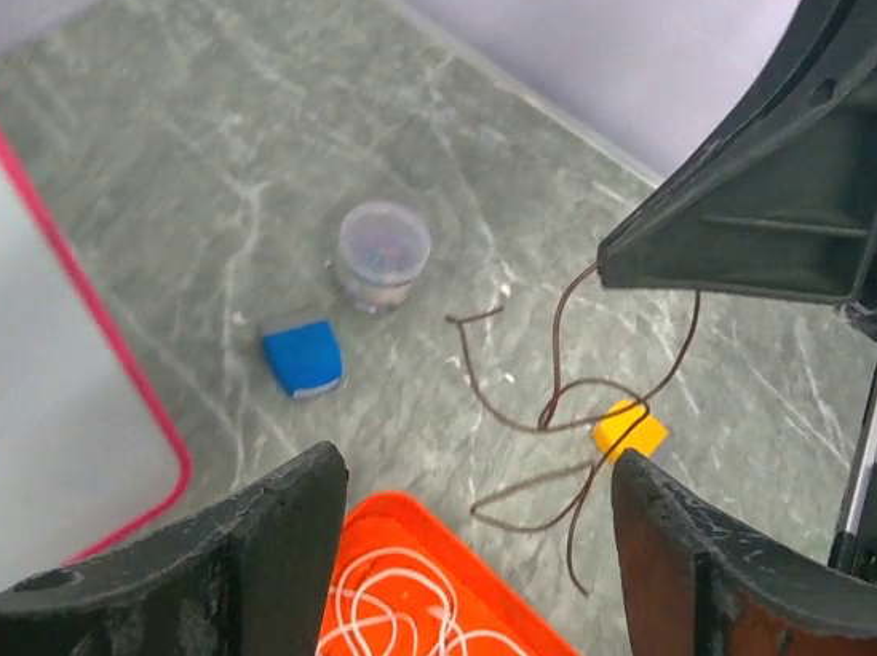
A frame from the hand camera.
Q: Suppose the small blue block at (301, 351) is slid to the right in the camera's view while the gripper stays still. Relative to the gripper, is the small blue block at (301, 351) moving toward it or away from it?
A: Toward it
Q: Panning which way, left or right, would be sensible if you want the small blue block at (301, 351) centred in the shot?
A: Left
